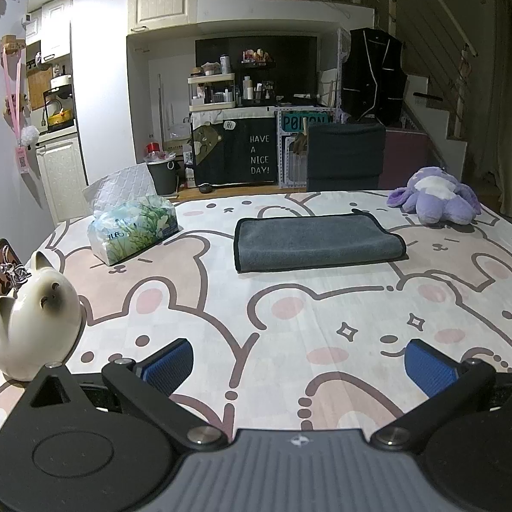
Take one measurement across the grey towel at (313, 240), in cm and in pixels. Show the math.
Physical size ≈ 29.8 cm
Endpoints: (233, 247), (395, 233)
Apparent size = √((395 − 233)² + (247 − 233)²) = 163 px
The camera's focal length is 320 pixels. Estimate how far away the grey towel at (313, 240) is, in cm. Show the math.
Distance = focal length × physical size ÷ apparent size = 320 × 29.8 ÷ 163 = 58.5 cm
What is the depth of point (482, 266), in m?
0.55
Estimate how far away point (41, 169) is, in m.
1.81
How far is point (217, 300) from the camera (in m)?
0.46
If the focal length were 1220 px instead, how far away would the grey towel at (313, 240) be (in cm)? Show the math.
Distance = focal length × physical size ÷ apparent size = 1220 × 29.8 ÷ 163 = 223.0 cm
